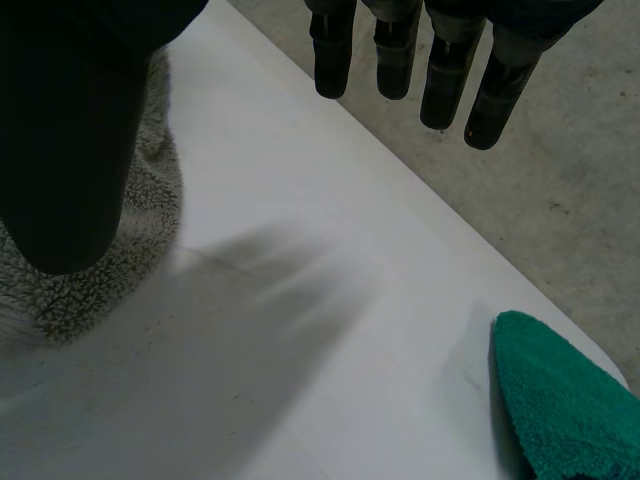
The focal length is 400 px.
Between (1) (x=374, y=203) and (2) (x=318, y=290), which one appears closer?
(2) (x=318, y=290)

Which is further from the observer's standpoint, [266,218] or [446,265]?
[446,265]

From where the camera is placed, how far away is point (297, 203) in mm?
328

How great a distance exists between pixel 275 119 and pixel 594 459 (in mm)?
385

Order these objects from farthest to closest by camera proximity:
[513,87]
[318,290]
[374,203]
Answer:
[374,203], [318,290], [513,87]

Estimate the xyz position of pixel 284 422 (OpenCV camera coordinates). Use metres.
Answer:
(-0.014, 0.083, 0.176)

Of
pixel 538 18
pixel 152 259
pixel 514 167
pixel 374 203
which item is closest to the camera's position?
pixel 538 18

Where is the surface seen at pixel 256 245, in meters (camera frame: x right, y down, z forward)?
(-0.039, 0.006, 0.256)

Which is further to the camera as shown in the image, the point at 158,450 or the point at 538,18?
the point at 158,450

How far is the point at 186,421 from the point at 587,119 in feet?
2.03

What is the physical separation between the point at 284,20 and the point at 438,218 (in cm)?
45.8

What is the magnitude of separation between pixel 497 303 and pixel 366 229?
0.641 feet

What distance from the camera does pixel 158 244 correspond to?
208mm

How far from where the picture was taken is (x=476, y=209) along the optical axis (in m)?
0.63

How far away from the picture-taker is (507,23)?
3.75 inches

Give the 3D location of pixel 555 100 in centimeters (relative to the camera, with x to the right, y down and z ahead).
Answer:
(33.6, -19.2, 55.0)

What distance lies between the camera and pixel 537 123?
1.856ft

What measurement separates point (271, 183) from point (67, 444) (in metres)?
0.23

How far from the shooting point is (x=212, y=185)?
274 millimetres

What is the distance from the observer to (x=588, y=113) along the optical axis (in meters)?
0.54

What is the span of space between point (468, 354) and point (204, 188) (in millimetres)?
244

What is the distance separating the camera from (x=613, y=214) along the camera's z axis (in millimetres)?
549

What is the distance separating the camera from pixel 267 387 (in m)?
0.18
